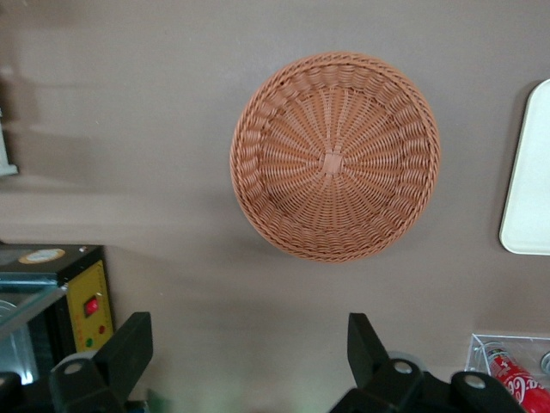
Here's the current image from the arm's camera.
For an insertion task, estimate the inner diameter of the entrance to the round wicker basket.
10.9 inches
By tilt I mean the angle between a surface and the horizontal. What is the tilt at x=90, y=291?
88°
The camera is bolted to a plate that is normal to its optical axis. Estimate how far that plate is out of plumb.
76°
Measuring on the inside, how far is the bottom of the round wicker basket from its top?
1.8 inches
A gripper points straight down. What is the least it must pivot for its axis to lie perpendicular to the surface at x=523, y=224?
1°
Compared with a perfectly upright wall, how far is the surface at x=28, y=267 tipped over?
3°
